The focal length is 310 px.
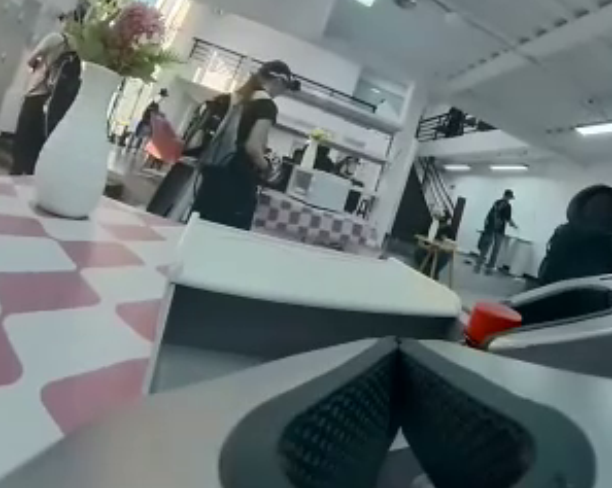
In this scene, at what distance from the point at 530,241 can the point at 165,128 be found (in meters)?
6.400

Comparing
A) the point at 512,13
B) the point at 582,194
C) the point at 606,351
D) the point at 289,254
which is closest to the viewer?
the point at 606,351

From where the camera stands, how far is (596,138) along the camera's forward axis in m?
3.199

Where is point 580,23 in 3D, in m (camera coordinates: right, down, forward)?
(2.135, -1.753, 1.439)

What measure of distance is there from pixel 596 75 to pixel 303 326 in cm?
382.7

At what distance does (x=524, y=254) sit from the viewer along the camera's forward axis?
459.2 cm

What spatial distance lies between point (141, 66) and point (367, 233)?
1.877 meters

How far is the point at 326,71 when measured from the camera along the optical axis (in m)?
4.904

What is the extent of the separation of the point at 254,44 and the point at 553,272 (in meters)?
6.574

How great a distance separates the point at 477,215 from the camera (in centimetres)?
537.8

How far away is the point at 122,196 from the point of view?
12.293 ft

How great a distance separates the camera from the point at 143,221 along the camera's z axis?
1.760 ft

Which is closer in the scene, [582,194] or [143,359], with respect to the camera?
[143,359]

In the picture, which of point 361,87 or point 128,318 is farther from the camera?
point 361,87

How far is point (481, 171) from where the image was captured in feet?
17.495

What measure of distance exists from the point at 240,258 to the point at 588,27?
2.971m

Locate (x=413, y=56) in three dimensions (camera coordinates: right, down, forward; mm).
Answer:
(1304, -2458, 3417)

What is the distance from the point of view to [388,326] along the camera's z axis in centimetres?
25.5

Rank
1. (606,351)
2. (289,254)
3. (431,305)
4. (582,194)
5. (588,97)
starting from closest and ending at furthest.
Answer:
(606,351) → (431,305) → (289,254) → (582,194) → (588,97)

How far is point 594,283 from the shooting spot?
0.164m

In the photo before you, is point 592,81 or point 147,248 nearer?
point 147,248

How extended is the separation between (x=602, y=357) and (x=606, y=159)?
614.8cm

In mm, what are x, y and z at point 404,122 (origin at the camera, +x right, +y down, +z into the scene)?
(1260, -1603, 3746)
